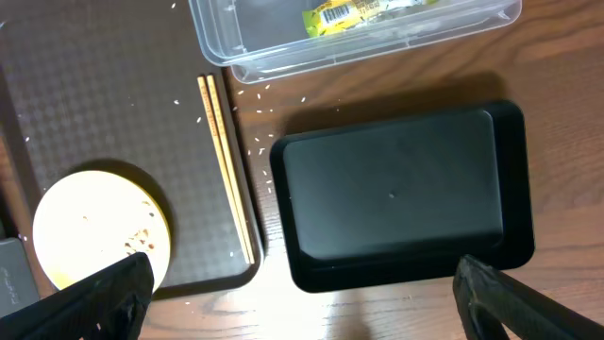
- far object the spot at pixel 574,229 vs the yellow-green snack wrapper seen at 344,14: the spot at pixel 574,229
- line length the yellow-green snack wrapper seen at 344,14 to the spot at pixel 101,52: 30.0 cm
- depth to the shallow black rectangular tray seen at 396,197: 36.9 cm
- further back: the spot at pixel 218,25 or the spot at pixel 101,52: the spot at pixel 101,52
